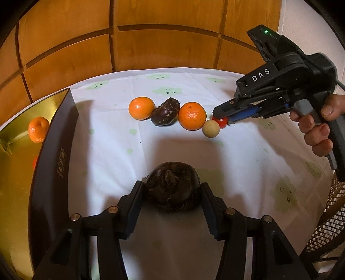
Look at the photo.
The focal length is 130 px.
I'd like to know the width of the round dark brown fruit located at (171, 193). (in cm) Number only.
4.6
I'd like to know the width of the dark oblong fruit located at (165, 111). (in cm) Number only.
2.9
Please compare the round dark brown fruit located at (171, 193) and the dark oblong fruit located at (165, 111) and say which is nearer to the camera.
round dark brown fruit
